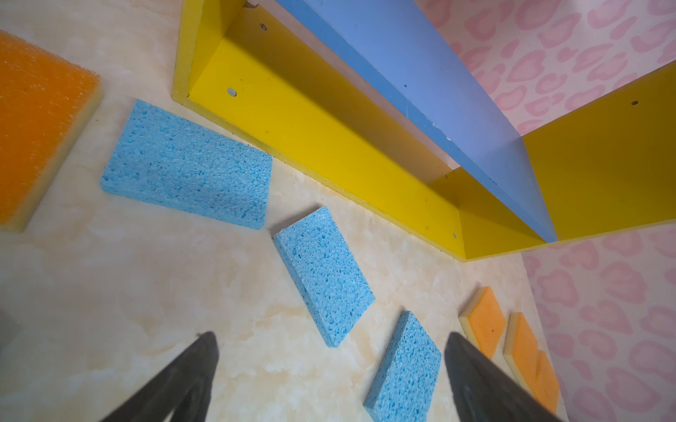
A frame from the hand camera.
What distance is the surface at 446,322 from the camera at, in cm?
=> 36.8 cm
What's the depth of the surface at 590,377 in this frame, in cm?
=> 54.5 cm
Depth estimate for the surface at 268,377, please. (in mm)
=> 199 mm
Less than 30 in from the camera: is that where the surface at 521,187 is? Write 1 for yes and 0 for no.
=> 1
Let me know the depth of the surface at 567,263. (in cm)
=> 63.2 cm
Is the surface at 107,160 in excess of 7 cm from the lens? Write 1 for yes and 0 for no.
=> 1
